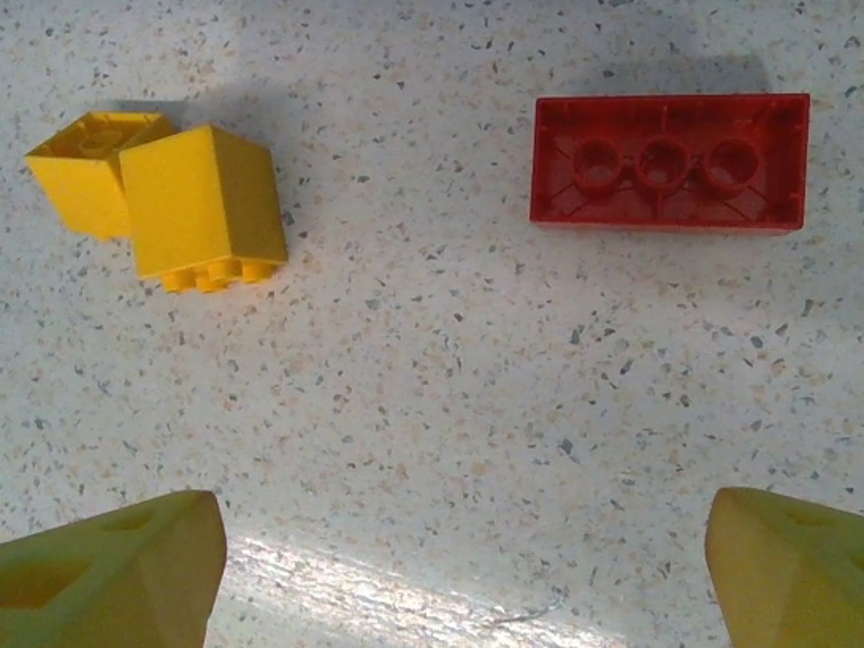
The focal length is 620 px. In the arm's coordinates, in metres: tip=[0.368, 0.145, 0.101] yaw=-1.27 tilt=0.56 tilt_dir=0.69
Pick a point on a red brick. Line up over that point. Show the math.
Red brick: at (669, 162)
Where the gripper would land: (534, 426)
Offset right in the image: about 0.037 m
Offset up in the image: about 0.070 m
Image right, in the arm's axes = (cos(yaw), sin(yaw)) = (cos(-1.27), sin(-1.27)) = (0.296, -0.955)
Image up, in the arm's axes = (-sin(yaw), cos(yaw)) = (0.955, 0.296)
Move = offset right * image right + offset up * image up = 0.037 * (0.296, -0.955) + 0.070 * (0.955, 0.296) = (0.078, -0.015) m
New position = tip + move = (0.368, 0.145) + (0.078, -0.015) = (0.446, 0.130) m
Distance to move = sqrt(0.078^2 + (-0.015)^2) = 0.079 m
Already lined up (within 0.02 m)? 0.079 >= 0.02, so no
